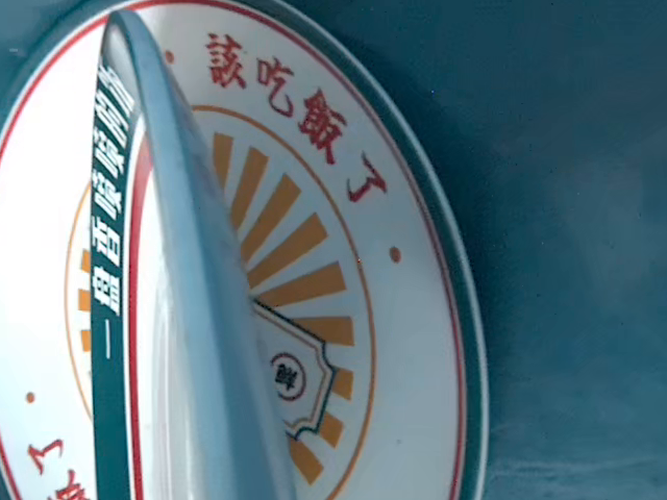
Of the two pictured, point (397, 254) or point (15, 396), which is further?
point (15, 396)

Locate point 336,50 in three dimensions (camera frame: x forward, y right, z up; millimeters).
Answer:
(149, 0, 41)

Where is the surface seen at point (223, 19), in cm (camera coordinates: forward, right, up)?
(16.5, -2.7, 5.3)

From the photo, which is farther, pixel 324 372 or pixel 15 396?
pixel 15 396

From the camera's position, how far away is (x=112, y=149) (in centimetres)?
16.6

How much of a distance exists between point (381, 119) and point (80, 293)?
0.103 metres

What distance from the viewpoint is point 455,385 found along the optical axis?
143 mm

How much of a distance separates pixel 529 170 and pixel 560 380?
4.3 cm

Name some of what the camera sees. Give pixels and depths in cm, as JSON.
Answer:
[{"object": "sunburst plate", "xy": [389, 195], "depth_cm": 15.2}]

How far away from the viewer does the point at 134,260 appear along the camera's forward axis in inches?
6.37

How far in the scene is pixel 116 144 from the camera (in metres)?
0.165

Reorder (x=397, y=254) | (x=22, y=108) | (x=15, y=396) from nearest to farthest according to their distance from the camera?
(x=397, y=254) → (x=22, y=108) → (x=15, y=396)

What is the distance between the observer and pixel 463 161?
16.2cm

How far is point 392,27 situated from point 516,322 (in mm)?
69

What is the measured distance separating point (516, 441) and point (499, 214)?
47mm

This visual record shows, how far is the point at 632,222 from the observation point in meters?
0.147

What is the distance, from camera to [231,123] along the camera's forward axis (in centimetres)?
17.4

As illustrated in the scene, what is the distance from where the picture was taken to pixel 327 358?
0.168 metres
